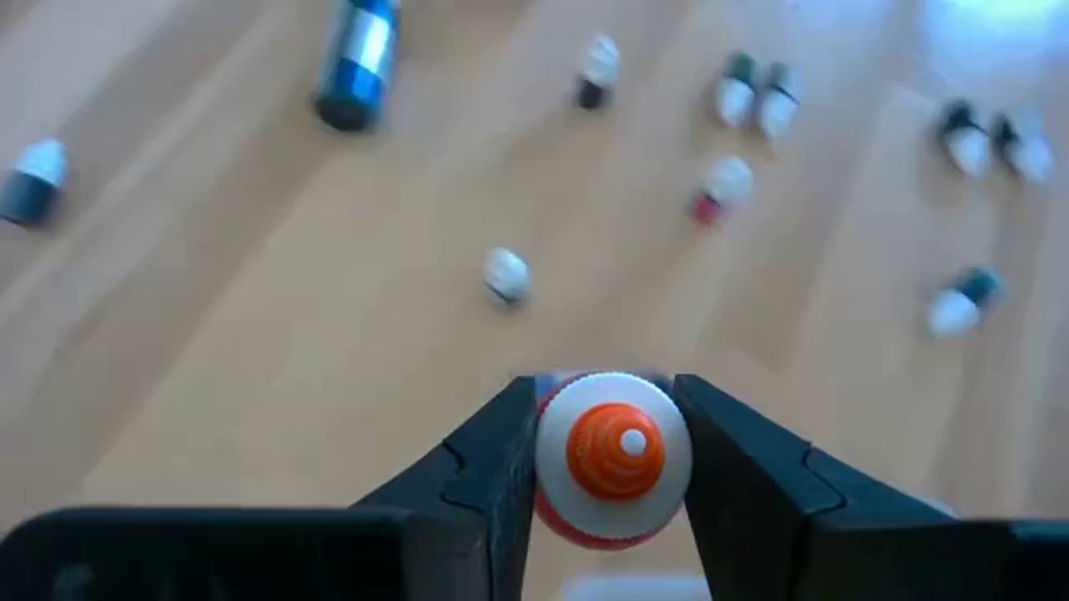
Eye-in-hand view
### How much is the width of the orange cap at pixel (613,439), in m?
0.015 m.

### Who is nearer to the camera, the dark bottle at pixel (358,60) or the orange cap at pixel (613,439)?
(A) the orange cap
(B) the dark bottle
(A) the orange cap

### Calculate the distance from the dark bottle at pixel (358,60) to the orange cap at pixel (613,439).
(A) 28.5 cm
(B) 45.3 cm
(A) 28.5 cm

